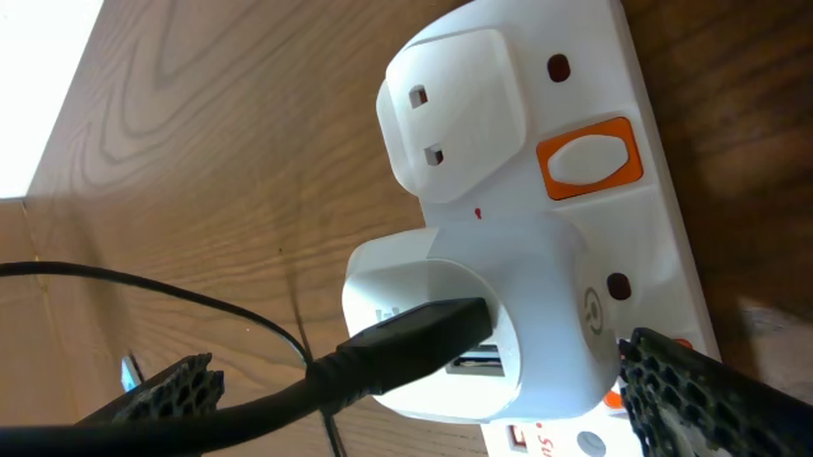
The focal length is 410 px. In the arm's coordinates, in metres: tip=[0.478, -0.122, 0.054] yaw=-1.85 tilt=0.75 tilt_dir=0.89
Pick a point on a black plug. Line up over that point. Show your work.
Black plug: at (404, 348)
Spot straight below the gripper: (417, 368)
Gap right in the image ≈ 0.017 m, ignoring height (the point only appears left of the landing spot because of the viewpoint)
Gap up in the image ≈ 0.020 m
Image right, in the arm's axes = (cos(yaw), sin(yaw)) = (cos(-1.85), sin(-1.85)) = (-0.276, -0.961)
Image up, in the arm's axes = (-sin(yaw), cos(yaw)) = (0.961, -0.276)
Move = gap right × image right + gap up × image up = 0.017 × (-0.276, -0.961) + 0.020 × (0.961, -0.276) = (0.015, -0.022) m
Goal = tip + move = (0.478, -0.122) + (0.015, -0.022) = (0.493, -0.144) m
Distance to move = √(0.015² + (-0.022)²) = 0.027 m
Already lined up (within 0.02 m)? 0.027 ≥ 0.02, so no
